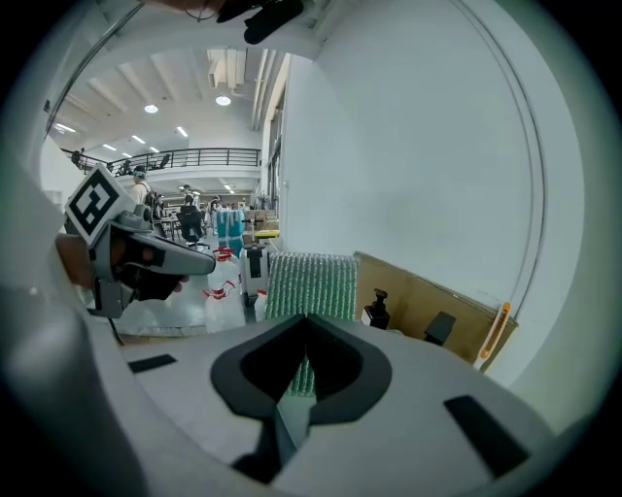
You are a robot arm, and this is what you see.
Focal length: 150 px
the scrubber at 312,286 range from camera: 13 centimetres
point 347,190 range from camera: 70 centimetres
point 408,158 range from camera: 39 centimetres
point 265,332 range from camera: 7 centimetres
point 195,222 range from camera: 253 centimetres
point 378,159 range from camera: 50 centimetres
